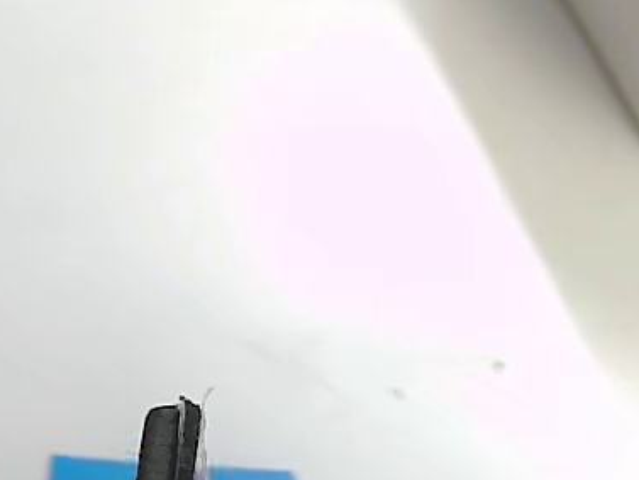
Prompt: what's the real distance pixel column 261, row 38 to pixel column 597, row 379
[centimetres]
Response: ~13.0 centimetres

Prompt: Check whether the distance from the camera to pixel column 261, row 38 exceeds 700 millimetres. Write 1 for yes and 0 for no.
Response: 0

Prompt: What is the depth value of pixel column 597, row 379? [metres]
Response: ~0.272 metres

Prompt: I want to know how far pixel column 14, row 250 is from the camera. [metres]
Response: ~0.296 metres

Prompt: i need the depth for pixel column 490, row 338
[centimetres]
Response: ~27.8 centimetres

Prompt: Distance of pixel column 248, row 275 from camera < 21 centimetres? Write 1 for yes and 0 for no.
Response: 0

